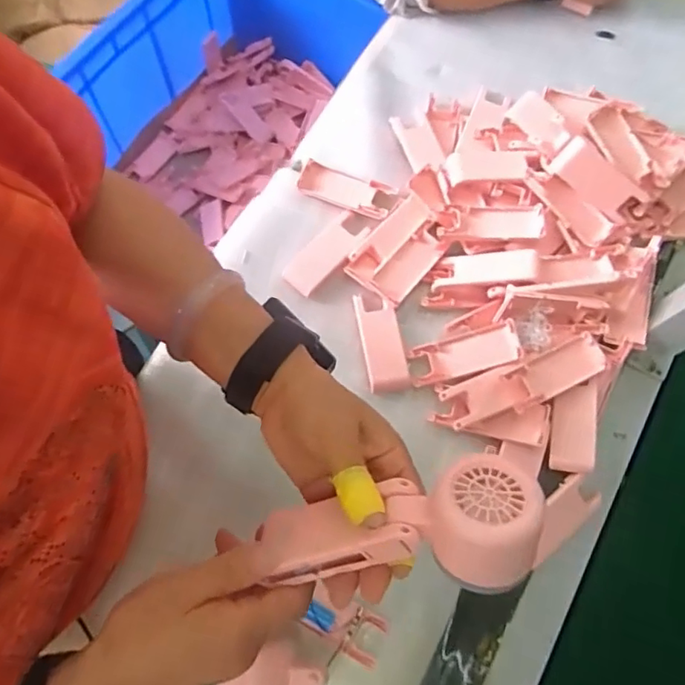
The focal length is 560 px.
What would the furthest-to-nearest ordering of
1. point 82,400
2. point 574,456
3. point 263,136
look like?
point 263,136 > point 574,456 > point 82,400

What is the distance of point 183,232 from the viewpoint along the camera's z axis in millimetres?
380

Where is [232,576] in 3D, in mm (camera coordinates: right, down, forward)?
(-61, 129, 308)

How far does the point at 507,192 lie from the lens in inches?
22.68

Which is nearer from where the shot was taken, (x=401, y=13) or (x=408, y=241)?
(x=408, y=241)

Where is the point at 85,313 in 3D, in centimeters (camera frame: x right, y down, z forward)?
(-12.5, -1.4, 27.0)

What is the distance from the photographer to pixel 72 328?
0.866ft

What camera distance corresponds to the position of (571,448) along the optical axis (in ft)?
1.68

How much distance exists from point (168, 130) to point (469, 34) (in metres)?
0.52

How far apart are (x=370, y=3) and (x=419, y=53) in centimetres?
18.9

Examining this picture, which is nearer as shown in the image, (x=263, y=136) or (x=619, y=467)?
(x=619, y=467)

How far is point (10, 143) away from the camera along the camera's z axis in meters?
0.23

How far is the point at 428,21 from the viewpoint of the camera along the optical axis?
0.68 meters

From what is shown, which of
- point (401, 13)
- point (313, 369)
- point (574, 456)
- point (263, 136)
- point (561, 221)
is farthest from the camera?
point (263, 136)

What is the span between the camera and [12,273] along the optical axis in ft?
0.75

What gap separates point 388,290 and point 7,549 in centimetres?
38.4

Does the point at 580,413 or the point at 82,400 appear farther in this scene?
the point at 580,413

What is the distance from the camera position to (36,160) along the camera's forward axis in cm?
24.7

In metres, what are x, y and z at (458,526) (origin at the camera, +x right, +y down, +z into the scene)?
(0.059, 0.093, 0.283)

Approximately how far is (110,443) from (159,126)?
31.15 inches

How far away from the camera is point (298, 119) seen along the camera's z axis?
95.0 centimetres

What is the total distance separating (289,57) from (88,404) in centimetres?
84.0

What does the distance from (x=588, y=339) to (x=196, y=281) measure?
14.42 inches
